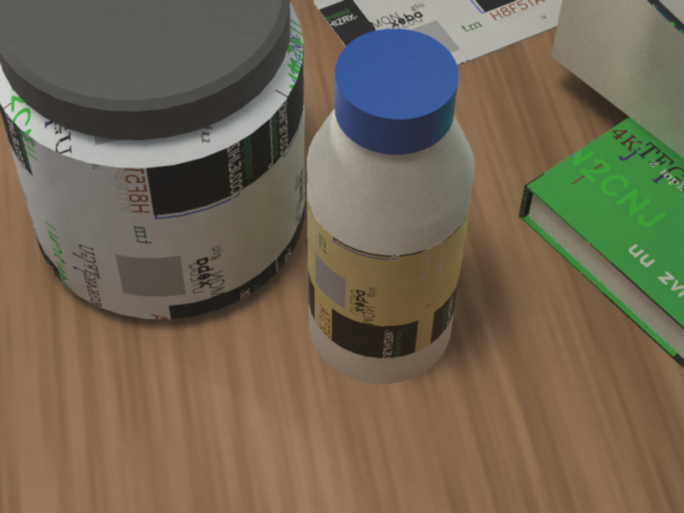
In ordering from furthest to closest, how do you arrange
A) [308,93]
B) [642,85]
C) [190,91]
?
1. [308,93]
2. [642,85]
3. [190,91]

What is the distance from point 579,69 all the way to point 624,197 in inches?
2.04

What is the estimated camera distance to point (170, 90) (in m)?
0.340

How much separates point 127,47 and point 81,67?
0.044 feet

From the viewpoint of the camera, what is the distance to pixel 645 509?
381 mm

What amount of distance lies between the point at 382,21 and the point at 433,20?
0.018 meters

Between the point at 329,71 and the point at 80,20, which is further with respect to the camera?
the point at 329,71

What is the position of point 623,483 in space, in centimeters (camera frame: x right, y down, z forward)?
(8.0, 6.5, 38.6)

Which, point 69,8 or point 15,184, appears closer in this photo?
point 69,8

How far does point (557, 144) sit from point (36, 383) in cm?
19.0

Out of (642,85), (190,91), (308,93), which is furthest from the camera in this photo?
(308,93)

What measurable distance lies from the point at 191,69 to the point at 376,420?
12.0 centimetres

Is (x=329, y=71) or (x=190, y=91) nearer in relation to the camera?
(x=190, y=91)

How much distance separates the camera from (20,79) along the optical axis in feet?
1.134

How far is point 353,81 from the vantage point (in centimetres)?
32.4

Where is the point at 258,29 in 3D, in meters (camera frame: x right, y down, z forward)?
(-0.022, -0.059, 0.352)

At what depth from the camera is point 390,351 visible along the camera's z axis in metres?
0.389

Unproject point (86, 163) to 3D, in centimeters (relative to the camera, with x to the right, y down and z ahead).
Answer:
(-6.6, -2.4, 35.2)

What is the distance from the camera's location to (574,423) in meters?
0.397

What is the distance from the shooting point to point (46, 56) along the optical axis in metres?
0.346

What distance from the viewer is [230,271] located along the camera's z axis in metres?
0.399

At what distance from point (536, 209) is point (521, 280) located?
0.024m

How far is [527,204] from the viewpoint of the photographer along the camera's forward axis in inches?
17.10
